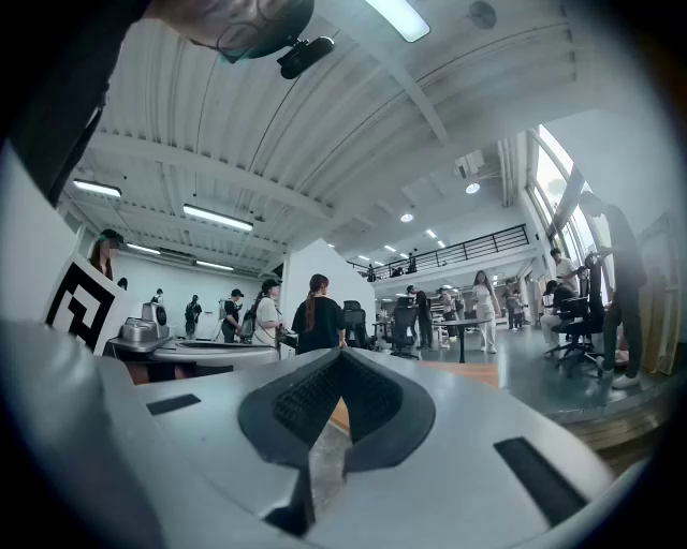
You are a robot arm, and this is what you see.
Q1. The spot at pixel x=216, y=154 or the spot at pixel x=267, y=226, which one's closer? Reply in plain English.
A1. The spot at pixel x=216, y=154 is in front.

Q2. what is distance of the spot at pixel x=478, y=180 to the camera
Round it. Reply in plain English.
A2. 14 ft, roughly.

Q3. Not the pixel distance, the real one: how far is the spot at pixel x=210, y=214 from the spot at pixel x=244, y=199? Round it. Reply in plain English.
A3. Roughly 2 ft.

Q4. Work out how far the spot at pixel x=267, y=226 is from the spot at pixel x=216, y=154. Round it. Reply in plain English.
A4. 6 ft

